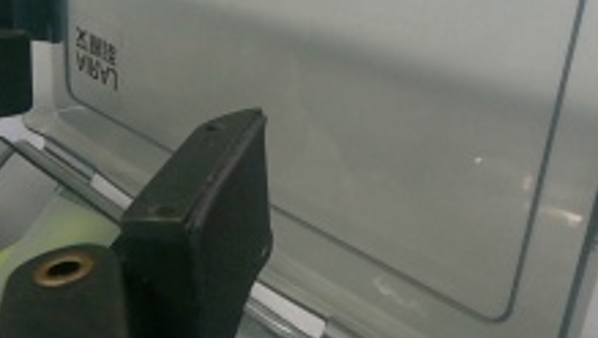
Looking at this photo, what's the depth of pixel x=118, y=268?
The image puts pixel x=118, y=268 at a depth of 0.072 metres.
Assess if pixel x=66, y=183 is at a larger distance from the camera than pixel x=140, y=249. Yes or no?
Yes.
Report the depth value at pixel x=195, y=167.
Measured from the camera, pixel x=195, y=167 is 0.082 metres away.
